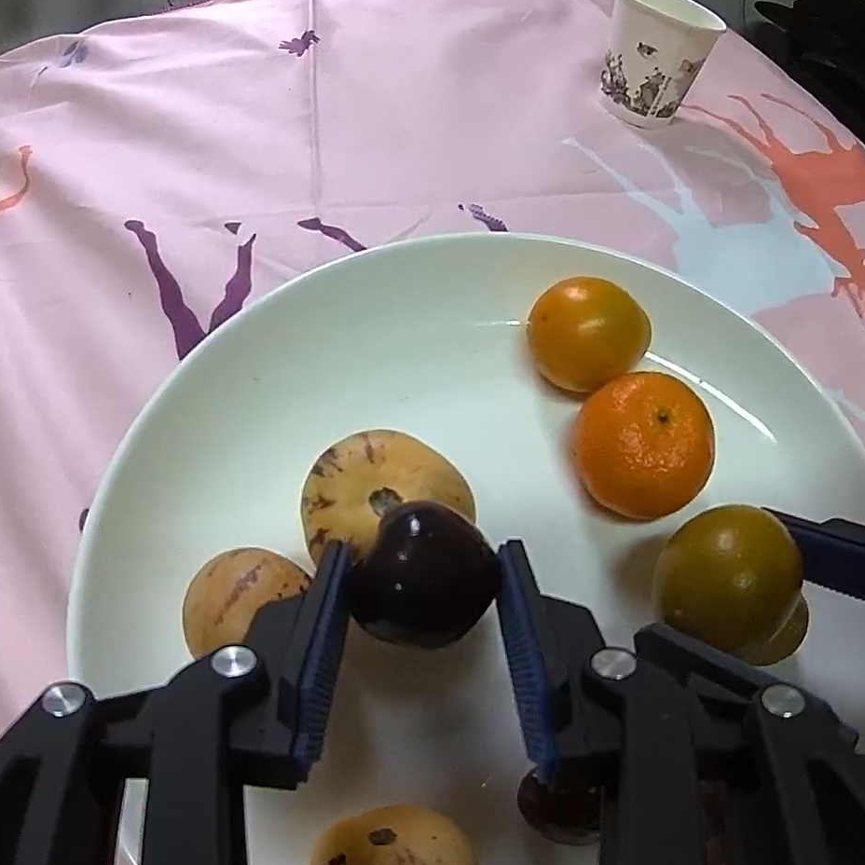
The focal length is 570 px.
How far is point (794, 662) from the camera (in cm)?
14.7
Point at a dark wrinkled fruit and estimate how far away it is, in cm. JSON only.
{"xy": [428, 576], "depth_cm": 11.0}
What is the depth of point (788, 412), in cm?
17.7
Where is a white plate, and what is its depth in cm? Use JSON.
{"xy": [407, 336], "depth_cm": 19.3}
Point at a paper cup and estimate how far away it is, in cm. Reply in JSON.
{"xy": [661, 42], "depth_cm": 25.7}
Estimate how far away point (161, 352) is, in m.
0.207
